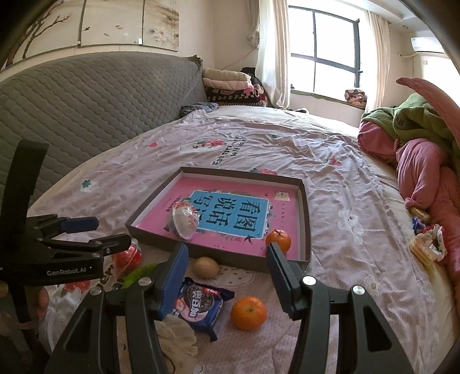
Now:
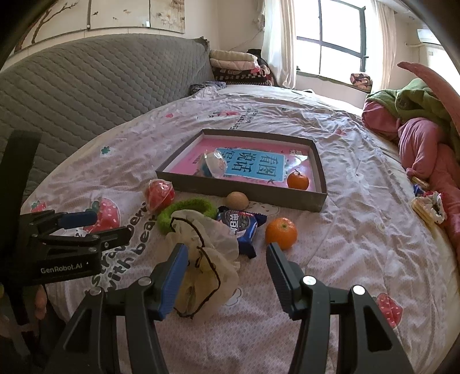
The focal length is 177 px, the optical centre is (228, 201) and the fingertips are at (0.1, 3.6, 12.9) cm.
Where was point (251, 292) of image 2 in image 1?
[213, 369]
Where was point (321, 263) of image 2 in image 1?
[292, 344]
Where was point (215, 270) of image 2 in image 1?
[169, 358]
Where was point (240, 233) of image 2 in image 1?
[201, 315]
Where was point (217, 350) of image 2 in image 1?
out of view
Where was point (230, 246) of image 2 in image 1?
[187, 332]
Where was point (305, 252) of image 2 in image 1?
[274, 333]
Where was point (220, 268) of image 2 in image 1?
[175, 356]
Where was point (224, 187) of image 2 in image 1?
[193, 249]
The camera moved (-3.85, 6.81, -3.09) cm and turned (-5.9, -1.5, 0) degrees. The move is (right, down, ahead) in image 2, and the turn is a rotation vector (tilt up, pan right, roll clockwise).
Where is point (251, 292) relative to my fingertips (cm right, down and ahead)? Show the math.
In image 1: (213, 369)
Lens distortion: too large to triangulate
Depth ≈ 17.2 cm
Right of the camera ≈ 2.5 cm
Down from the camera ≈ 9.9 cm
Offset = (right, down, depth) - fingertips = (2.5, 9.9, 17.2) - (0.1, 3.6, 12.9) = (2.4, 6.3, 4.3) cm
Between the fingers? no
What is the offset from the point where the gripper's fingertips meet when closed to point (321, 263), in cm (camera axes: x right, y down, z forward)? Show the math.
In image 1: (292, 344)
Lens distortion: too large to triangulate
Depth ≈ 18.5 cm
Right of the camera ≈ 11.4 cm
Down from the camera ≈ 7.7 cm
Offset = (right, down, depth) - fingertips = (11.4, 7.7, 18.5) - (0.1, 3.6, 12.9) = (11.3, 4.1, 5.6) cm
Between the fingers? no
